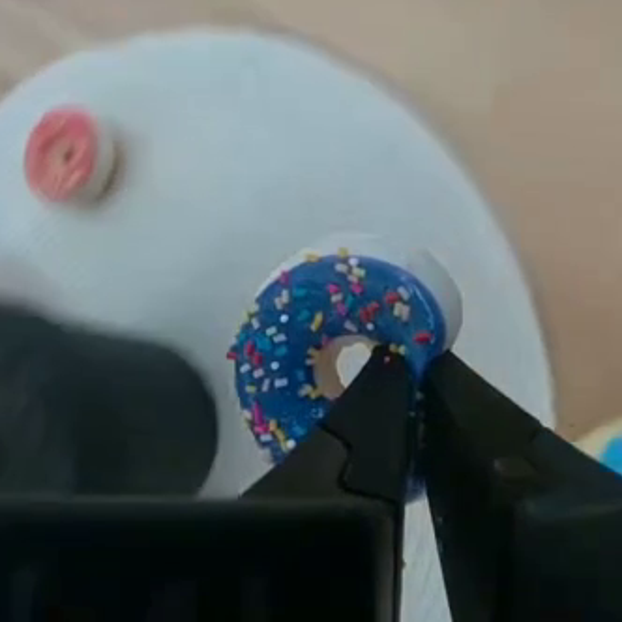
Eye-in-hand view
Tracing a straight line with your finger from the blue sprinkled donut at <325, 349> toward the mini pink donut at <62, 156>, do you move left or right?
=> left
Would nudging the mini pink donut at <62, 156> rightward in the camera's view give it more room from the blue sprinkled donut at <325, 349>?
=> no
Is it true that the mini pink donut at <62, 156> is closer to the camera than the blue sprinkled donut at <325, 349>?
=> no
